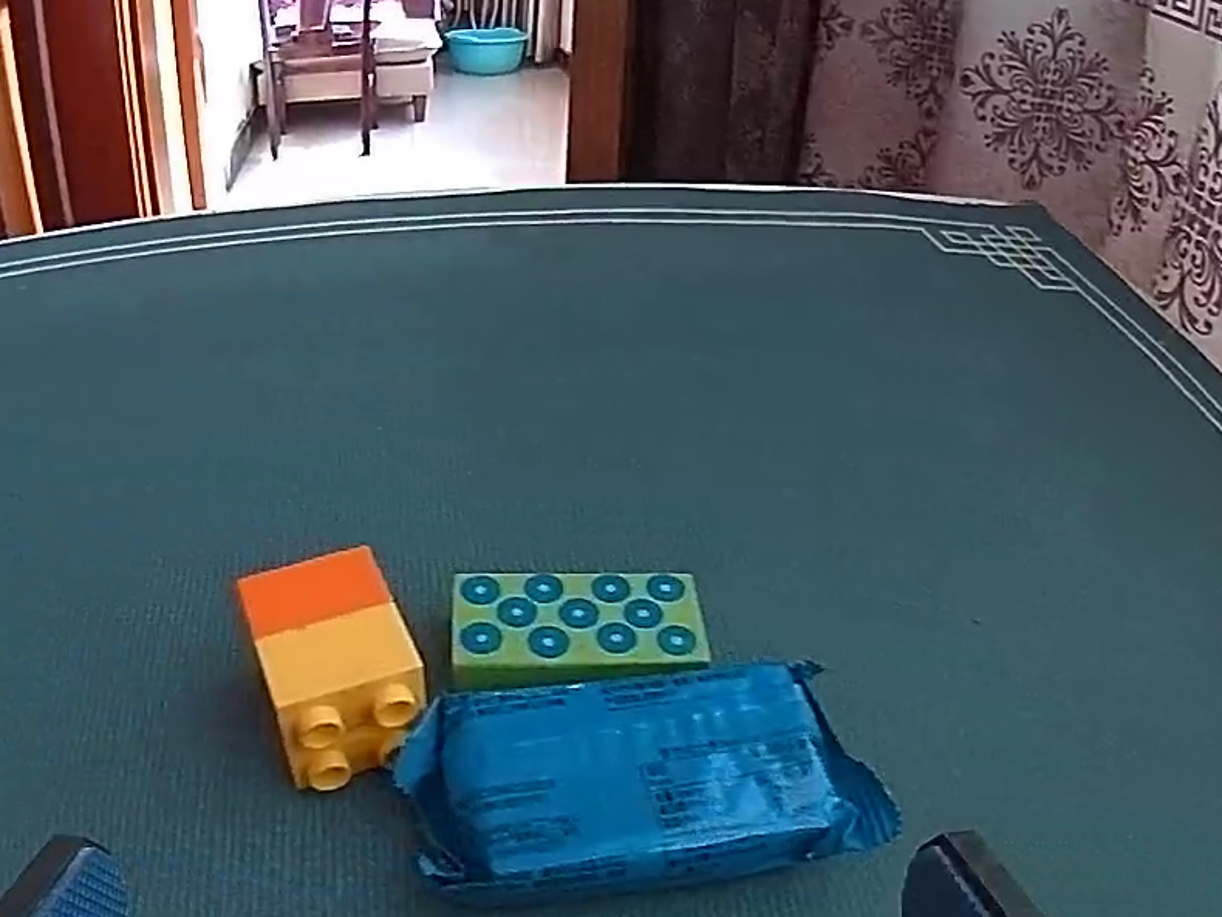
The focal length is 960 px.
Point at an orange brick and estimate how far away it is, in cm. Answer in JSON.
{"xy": [285, 599], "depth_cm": 20.4}
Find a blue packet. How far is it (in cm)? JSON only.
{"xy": [672, 780], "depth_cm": 18.5}
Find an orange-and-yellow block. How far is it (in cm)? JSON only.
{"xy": [337, 654], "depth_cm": 19.4}
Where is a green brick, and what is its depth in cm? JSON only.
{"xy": [500, 605], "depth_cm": 22.9}
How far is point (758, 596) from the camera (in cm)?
25.4
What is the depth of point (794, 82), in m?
0.836
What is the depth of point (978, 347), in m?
0.362
